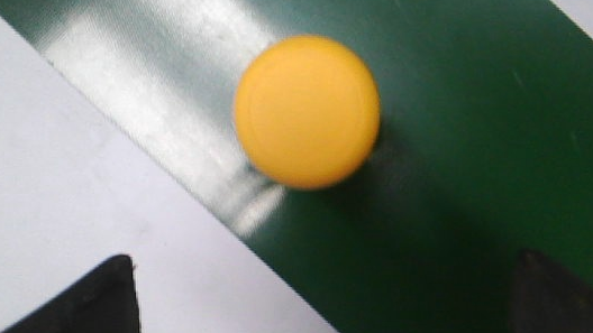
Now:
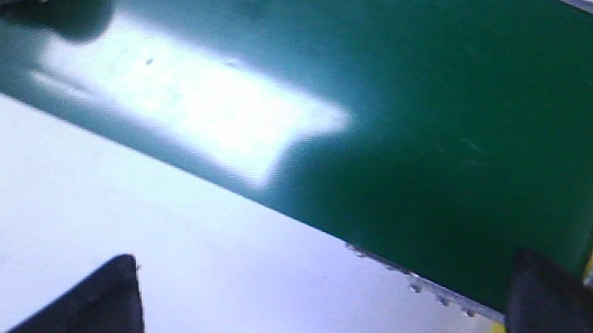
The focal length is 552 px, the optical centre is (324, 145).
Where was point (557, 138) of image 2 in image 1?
out of view
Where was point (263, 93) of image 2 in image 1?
out of view
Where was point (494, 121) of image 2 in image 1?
out of view
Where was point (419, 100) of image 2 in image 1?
out of view
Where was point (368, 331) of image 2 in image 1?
out of view
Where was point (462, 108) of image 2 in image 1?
out of view
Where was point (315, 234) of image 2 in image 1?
out of view
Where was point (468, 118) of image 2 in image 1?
out of view
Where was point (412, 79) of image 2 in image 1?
out of view
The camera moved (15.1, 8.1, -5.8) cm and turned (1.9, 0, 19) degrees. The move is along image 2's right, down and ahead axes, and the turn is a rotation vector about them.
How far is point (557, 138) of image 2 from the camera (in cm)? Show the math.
In image 1: out of view, so can't triangulate
Estimated depth ≈ 26.7 cm
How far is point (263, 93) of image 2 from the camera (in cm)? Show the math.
In image 1: out of view, so can't triangulate
Estimated depth ≈ 26.8 cm
